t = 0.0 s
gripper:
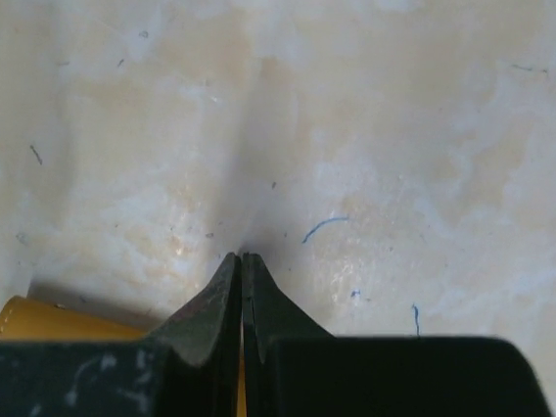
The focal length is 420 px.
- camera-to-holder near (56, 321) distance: 0.140 m.
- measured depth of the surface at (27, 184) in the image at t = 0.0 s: 0.145 m.
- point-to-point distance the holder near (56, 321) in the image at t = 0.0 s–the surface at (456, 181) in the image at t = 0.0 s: 0.146 m.
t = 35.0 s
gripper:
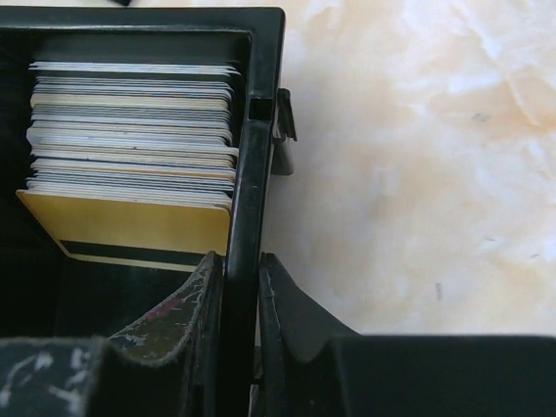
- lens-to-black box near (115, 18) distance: 0.142 m.
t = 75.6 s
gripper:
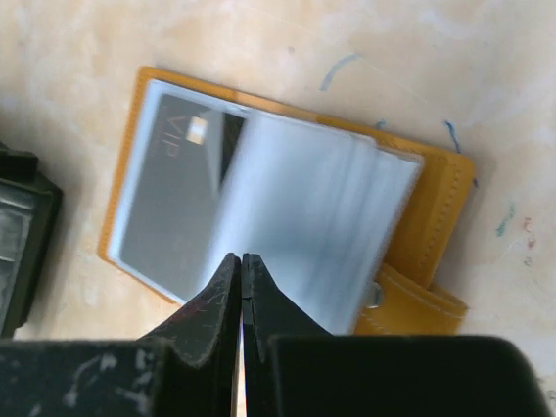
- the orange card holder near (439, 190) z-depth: 0.140 m.
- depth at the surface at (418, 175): 0.143 m.
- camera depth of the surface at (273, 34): 0.177 m.
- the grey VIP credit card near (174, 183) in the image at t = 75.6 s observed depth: 0.190 m.
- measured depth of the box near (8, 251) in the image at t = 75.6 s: 0.218 m.
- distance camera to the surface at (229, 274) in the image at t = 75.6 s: 0.118 m.
